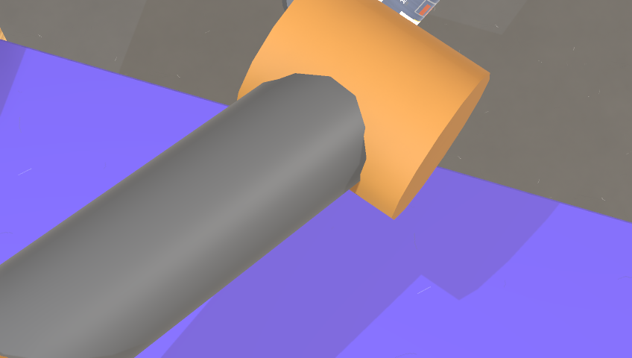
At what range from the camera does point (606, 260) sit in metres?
1.322

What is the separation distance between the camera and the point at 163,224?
2.408 ft

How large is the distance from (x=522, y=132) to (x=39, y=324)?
54.32 inches

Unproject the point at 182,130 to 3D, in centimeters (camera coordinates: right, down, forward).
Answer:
(-12.6, -4.5, 134.9)

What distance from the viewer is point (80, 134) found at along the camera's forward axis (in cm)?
134.6

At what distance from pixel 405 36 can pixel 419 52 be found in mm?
13

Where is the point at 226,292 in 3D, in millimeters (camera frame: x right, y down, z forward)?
(-82, 104, 1306)

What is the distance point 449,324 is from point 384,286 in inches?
2.69

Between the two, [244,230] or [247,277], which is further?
[247,277]

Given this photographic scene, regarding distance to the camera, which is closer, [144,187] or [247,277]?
[144,187]

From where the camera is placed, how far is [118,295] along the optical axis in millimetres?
712

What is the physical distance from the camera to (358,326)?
51.18 inches

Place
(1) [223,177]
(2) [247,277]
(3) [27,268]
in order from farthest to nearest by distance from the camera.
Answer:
(2) [247,277] > (1) [223,177] > (3) [27,268]

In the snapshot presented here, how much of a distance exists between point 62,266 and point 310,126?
0.163 m

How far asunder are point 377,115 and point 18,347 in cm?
24.4

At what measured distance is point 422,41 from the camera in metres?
0.827

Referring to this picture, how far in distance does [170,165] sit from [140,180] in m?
0.019

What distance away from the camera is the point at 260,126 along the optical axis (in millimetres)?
780

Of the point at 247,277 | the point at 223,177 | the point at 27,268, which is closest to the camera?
the point at 27,268

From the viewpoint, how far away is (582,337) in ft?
4.269

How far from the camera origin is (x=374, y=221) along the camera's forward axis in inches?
52.28

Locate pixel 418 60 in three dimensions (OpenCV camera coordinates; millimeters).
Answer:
(58, -67, 814)
